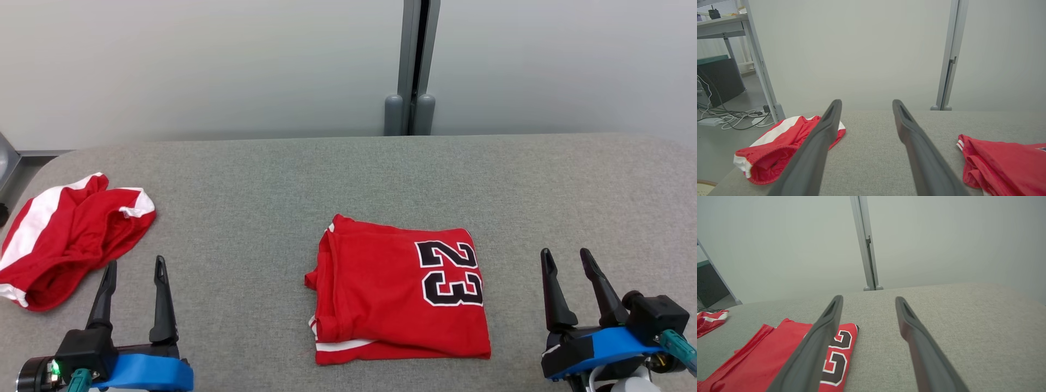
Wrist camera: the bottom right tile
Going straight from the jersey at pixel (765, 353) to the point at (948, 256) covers 0.716 metres.
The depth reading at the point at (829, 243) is 0.648 metres.
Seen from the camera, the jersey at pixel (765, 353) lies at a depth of 0.206 metres.
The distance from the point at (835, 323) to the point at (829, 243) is 0.649 metres.
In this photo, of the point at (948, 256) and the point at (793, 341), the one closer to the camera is the point at (793, 341).
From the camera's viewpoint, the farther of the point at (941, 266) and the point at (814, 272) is the point at (814, 272).
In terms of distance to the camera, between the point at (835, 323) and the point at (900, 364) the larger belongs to the point at (900, 364).
